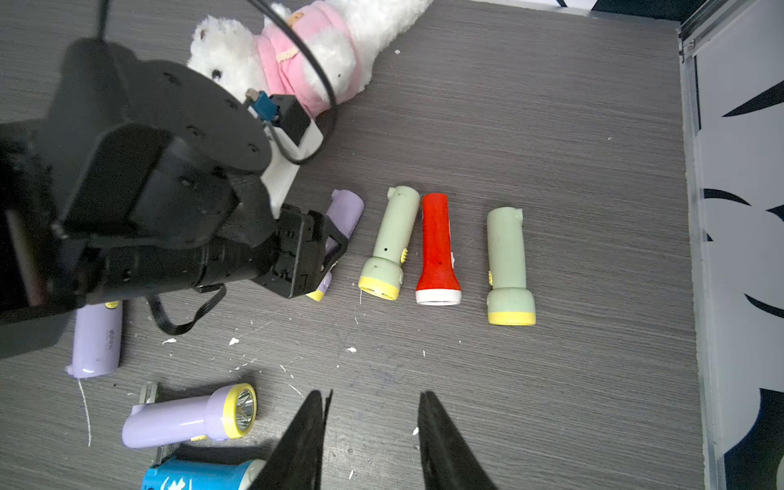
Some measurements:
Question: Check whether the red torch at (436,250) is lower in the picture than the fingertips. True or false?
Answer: False.

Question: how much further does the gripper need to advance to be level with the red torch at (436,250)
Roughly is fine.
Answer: Roughly 20 centimetres.

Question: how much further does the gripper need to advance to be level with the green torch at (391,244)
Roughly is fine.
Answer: Roughly 20 centimetres.

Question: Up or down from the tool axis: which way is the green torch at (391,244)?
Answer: Move the gripper down.

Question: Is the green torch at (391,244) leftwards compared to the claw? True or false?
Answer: False.

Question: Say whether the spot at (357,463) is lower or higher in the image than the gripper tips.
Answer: The spot at (357,463) is lower in the image.

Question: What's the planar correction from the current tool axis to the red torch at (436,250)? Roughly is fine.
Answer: You'd move 6 centimetres to the right and 4 centimetres down.

